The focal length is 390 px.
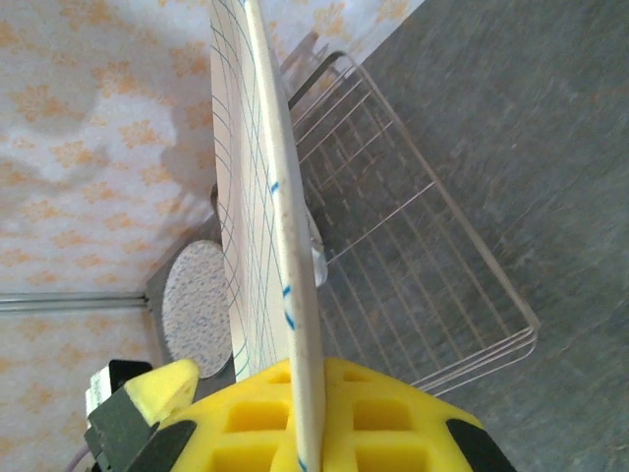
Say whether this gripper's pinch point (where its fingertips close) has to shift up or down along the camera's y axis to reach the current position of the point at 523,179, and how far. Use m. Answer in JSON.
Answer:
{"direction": "up", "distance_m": 0.095}

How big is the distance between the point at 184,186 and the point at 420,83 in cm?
43.0

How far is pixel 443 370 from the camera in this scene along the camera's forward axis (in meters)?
0.464

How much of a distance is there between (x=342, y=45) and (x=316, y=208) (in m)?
0.243

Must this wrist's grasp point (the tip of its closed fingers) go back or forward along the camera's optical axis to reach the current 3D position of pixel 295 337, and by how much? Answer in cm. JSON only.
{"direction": "back", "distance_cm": 3.4}

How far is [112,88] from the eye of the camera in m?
0.476

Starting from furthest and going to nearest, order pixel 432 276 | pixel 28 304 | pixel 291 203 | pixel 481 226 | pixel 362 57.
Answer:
pixel 28 304
pixel 362 57
pixel 432 276
pixel 481 226
pixel 291 203

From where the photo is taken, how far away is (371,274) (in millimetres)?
541

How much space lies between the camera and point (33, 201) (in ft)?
1.922

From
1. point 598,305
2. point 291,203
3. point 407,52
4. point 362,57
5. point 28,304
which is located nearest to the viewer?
point 291,203

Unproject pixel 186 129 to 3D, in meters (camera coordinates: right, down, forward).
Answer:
(-0.199, -0.156, 0.577)

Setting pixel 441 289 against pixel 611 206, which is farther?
pixel 441 289

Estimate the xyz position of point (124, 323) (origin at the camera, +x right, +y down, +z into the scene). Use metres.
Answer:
(-0.469, 0.218, 0.922)

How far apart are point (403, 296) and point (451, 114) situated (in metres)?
0.243

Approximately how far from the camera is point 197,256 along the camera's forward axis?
762 millimetres

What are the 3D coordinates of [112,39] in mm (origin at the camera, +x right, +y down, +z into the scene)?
(-232, -217, 428)

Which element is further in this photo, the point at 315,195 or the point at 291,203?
the point at 315,195

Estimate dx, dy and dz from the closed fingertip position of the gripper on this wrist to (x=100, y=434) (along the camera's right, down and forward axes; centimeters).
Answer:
(-12.3, 7.8, 12.0)

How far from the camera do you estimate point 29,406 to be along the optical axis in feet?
2.334

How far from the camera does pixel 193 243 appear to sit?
76.9 cm

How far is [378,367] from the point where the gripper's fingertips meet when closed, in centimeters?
45.8

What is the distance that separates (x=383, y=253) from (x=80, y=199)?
0.491m

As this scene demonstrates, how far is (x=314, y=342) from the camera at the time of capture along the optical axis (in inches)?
2.45

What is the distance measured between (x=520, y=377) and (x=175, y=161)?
568mm

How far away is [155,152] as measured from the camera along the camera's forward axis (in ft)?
1.952

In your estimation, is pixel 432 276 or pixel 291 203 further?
pixel 432 276

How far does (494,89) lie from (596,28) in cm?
10.8
